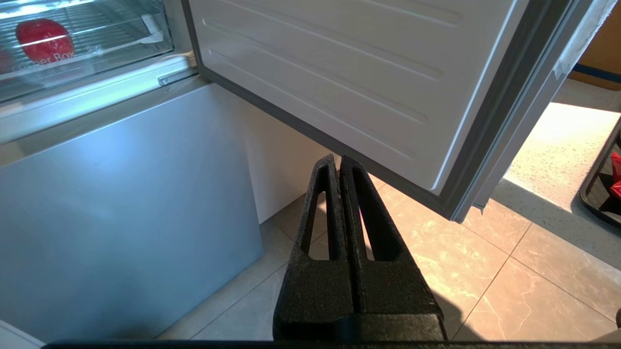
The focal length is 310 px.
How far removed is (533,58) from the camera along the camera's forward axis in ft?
0.879

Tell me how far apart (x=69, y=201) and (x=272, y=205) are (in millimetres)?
718

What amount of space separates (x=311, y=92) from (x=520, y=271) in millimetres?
1250

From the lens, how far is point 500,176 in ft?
1.261

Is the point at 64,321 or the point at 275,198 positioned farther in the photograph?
the point at 275,198

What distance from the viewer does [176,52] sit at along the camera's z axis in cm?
67.8

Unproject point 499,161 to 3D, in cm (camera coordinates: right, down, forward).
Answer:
(21.8, -1.7, 36.3)

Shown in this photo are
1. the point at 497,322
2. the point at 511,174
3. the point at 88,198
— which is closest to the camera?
the point at 511,174

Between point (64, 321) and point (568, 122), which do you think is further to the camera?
point (64, 321)

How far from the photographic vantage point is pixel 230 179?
34.83 inches

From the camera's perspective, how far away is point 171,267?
0.901 meters

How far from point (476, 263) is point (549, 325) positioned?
30.1 centimetres

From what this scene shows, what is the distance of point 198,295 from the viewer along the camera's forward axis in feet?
3.543

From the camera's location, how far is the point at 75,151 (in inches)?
22.21

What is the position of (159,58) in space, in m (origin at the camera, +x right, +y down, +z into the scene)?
(-0.324, -0.249, 0.660)

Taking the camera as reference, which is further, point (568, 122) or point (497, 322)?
point (497, 322)

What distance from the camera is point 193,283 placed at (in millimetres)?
1022

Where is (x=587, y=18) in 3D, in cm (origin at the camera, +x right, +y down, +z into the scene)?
(21.9, -12.6, 24.7)

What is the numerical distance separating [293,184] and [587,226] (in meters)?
1.010

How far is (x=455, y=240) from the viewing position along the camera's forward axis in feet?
4.333

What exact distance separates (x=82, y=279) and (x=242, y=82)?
0.593m

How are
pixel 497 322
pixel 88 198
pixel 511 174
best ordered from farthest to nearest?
pixel 497 322 > pixel 88 198 > pixel 511 174

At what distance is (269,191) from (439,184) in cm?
85.6
